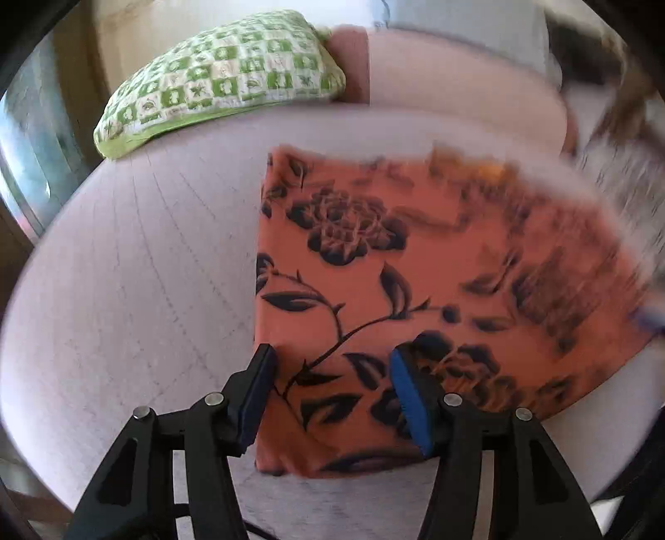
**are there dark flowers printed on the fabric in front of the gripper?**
yes, there are

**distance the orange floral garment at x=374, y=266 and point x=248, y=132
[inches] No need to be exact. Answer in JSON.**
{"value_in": 14}

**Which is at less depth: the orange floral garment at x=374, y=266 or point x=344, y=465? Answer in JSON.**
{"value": "point x=344, y=465"}

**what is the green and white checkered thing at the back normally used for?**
resting your head on

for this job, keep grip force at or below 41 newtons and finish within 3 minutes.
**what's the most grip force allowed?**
41 newtons

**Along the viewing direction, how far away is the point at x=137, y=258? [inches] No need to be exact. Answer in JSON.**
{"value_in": 8}

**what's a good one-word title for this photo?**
folding

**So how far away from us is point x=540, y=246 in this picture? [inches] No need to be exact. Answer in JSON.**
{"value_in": 7}

